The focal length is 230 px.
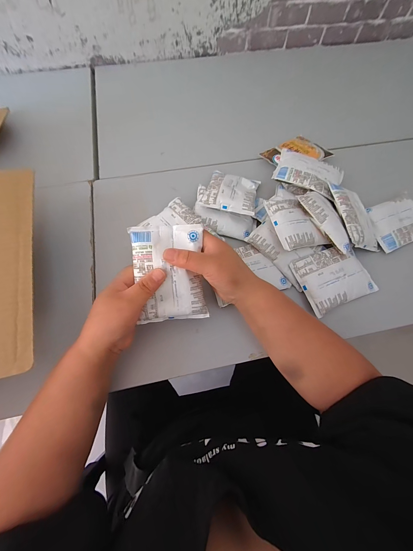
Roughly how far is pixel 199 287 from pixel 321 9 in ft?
2.804

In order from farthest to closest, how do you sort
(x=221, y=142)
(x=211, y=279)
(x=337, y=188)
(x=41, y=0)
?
(x=221, y=142) > (x=41, y=0) > (x=337, y=188) > (x=211, y=279)

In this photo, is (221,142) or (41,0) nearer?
(41,0)

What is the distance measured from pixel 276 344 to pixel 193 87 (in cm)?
80.2

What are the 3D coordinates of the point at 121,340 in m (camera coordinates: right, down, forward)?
(-0.105, 0.080, 0.288)

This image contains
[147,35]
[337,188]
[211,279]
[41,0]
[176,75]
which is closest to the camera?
[211,279]

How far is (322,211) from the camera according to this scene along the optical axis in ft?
1.277

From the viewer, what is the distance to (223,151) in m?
0.924

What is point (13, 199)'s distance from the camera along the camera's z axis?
329 mm

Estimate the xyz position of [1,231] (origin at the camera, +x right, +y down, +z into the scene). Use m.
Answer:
(-0.270, -0.057, 0.308)

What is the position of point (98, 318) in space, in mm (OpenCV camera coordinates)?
(-126, 51, 274)

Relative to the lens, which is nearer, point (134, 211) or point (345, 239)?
point (345, 239)

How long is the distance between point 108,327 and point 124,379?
0.357ft

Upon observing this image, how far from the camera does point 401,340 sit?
143.4cm

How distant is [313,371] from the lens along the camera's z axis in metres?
0.293

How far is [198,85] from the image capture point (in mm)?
727

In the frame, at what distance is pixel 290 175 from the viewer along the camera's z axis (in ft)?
1.418

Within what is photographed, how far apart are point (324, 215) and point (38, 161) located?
1.908ft

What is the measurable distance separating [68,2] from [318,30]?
0.651m

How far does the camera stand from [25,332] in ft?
0.876

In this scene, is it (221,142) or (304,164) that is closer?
(304,164)

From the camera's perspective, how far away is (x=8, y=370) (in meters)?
0.252

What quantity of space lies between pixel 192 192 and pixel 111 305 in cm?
29.2
